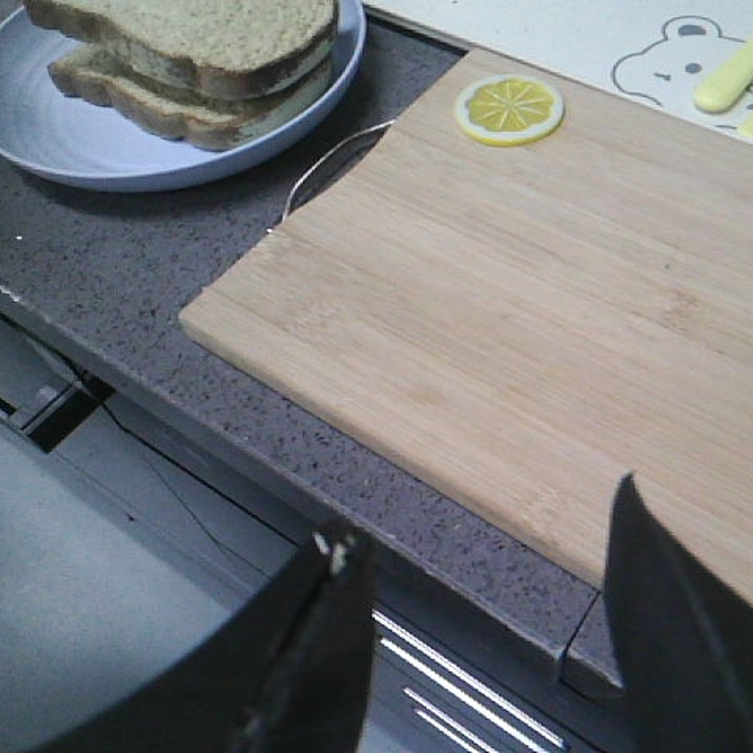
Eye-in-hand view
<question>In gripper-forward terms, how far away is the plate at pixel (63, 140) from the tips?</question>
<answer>35.6 cm from the fingertips.</answer>
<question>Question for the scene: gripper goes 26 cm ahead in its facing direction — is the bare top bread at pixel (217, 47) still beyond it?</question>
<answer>yes</answer>
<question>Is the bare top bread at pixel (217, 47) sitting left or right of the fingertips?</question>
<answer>The bare top bread at pixel (217, 47)? left.</answer>
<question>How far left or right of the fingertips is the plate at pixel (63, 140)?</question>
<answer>23.5 cm left, approximately.</answer>
